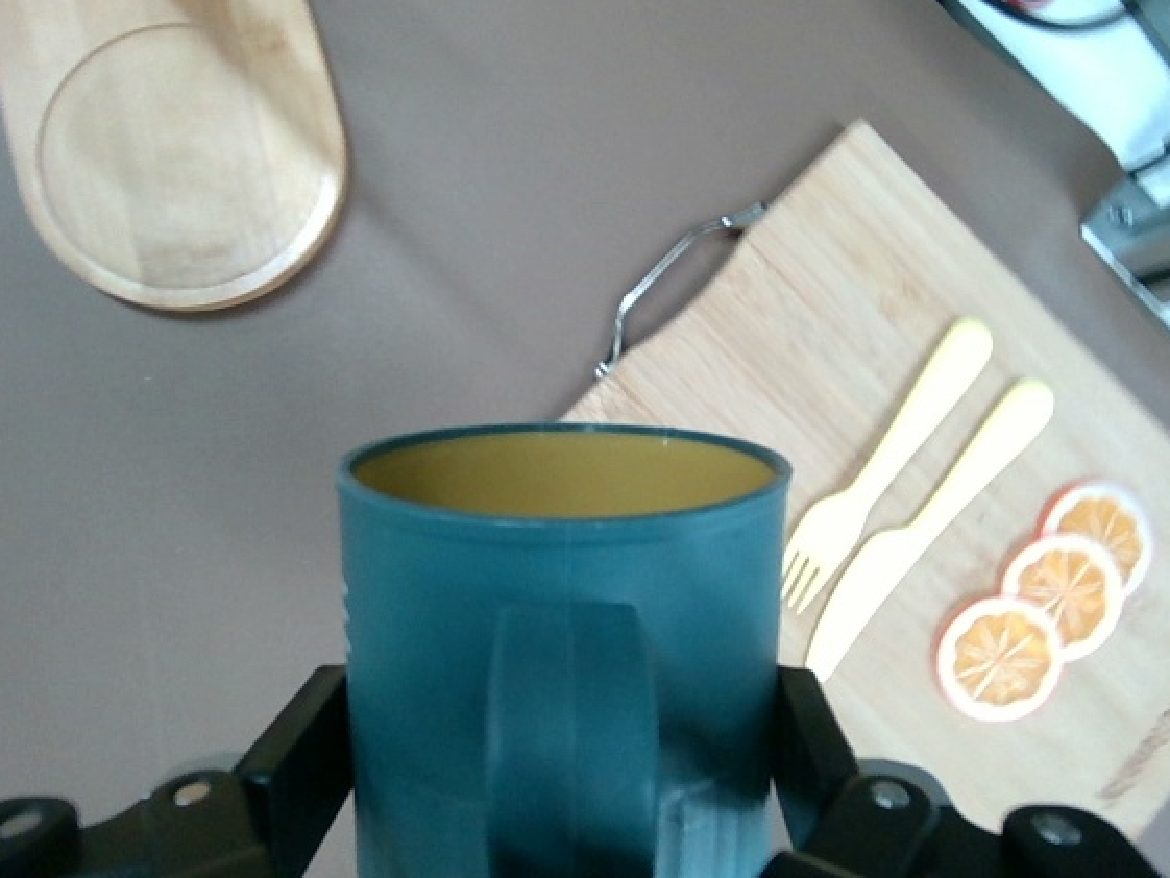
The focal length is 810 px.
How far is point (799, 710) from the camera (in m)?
0.14
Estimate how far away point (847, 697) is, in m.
0.36
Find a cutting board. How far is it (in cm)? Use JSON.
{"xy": [797, 353], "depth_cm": 37.2}
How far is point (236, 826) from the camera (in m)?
0.10
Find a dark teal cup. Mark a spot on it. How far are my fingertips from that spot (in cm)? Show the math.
Where the fingertips would meet: at (564, 725), depth ≈ 16.4 cm
Dark teal cup: at (564, 587), depth ≈ 10.9 cm
Ahead = object depth − fingertip depth = 10.9 − 16.4 = -5.5 cm
Right of the fingertips ≈ 0.3 cm
Down from the fingertips ≈ -4.0 cm
Distance = √(ahead² + right² + down²) = √((-5.5)² + 0.3² + (-4.0)²) = 6.8 cm
